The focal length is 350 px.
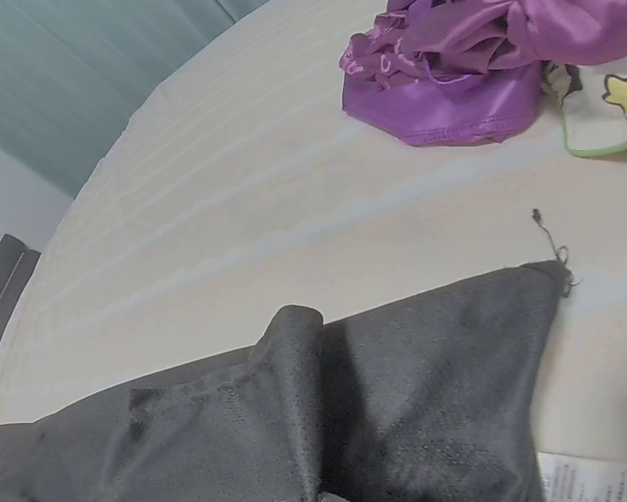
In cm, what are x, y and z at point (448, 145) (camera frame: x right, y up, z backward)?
(7.0, 5.7, -17.9)

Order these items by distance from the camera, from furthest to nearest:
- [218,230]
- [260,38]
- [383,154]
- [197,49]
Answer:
[197,49] → [260,38] → [218,230] → [383,154]

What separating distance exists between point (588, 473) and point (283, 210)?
0.203 meters

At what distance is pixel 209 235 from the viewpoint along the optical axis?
264 millimetres

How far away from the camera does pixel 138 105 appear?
1.660 m

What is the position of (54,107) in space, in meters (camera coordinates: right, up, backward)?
(-1.392, 0.844, -1.622)

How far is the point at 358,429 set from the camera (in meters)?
0.100

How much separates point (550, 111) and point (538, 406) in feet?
0.475

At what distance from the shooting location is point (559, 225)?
12.1 cm

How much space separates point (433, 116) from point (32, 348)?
590 mm

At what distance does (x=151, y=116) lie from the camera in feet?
2.753

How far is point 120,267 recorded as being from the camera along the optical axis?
34.7 centimetres

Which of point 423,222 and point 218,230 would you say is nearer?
point 423,222

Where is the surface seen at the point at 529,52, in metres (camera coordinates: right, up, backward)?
(0.083, 0.081, -0.119)

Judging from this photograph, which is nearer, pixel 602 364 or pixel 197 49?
pixel 602 364

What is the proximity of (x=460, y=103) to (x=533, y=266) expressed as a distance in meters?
0.103

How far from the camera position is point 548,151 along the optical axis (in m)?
0.143

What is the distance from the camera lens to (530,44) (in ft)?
0.375

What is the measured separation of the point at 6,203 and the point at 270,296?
246.3cm

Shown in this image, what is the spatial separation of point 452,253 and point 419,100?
0.317ft

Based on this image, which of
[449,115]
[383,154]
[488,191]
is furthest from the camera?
[383,154]

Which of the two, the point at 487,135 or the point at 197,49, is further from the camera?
the point at 197,49

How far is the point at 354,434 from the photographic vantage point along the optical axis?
0.099 m
